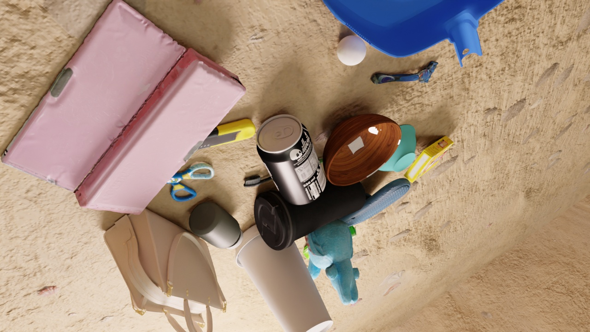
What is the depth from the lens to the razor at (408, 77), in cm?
70.8
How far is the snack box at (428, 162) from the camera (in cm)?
92.0
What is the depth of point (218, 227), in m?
0.688
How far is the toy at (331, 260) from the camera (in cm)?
86.6
